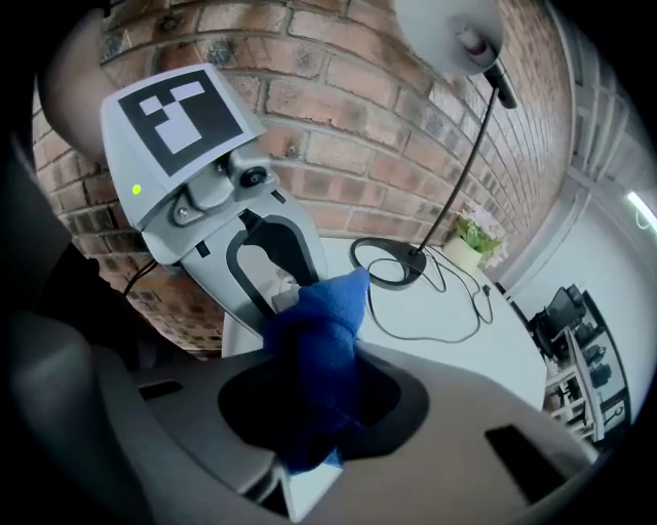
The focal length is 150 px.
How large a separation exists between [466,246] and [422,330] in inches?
14.76

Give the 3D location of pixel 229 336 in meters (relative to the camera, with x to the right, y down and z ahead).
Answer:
(-0.104, 0.082, 0.140)

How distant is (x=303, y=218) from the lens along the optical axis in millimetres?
131

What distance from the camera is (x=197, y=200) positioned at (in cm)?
6.9

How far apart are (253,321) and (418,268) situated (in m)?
0.33

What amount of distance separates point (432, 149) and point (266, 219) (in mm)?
360

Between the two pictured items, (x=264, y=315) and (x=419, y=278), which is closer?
(x=264, y=315)

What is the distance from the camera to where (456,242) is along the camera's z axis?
16.57 inches

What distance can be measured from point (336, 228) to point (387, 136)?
20.2 centimetres

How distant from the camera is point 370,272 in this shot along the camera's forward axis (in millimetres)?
283

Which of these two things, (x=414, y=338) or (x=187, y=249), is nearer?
(x=187, y=249)

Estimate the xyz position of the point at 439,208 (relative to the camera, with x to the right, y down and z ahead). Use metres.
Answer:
(0.320, -0.148, 0.369)

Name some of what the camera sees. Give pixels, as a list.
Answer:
- cloth [313,328]

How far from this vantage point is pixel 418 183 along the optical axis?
0.973 feet

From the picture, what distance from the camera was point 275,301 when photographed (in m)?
0.14

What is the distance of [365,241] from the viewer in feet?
1.12

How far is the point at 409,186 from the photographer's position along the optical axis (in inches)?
11.72

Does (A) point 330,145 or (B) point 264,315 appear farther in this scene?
(A) point 330,145
